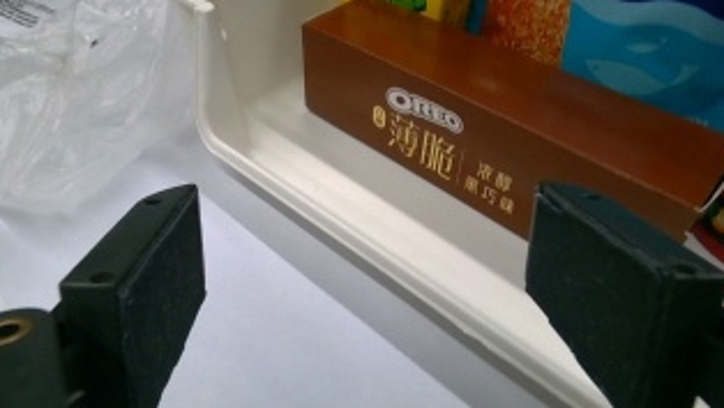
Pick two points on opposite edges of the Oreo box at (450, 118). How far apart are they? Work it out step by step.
Physical size ≈ 18.3 cm
Edge pixels: (304, 60), (694, 214)
Size in pixels = √((694 - 304)² + (214 - 60)²) = 419 px
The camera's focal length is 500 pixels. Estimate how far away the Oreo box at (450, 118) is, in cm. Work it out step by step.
Distance from the camera = focal length × physical size / size in pixels = 500 × 18.3 / 419 = 21.8 cm
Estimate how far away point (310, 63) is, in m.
0.267
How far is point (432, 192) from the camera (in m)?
0.241
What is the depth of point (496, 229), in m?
0.223
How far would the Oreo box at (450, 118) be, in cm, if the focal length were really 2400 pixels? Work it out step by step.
Distance from the camera = focal length × physical size / size in pixels = 2400 × 18.3 / 419 = 104.8 cm
